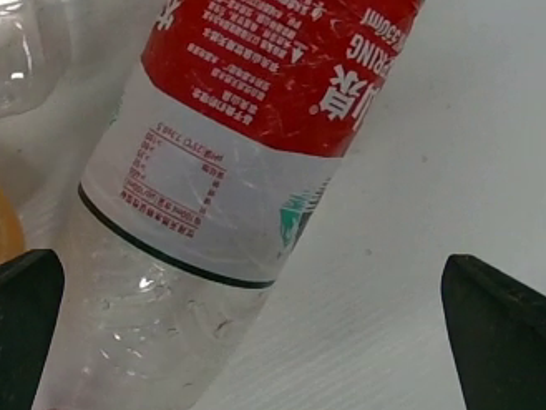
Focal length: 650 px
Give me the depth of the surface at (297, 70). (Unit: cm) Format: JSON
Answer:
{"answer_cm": 14.8}
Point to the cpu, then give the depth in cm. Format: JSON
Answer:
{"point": null, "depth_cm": null}
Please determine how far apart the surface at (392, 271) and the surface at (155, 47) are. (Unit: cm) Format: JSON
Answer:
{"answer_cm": 12.7}
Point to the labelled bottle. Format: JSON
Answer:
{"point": [249, 133]}
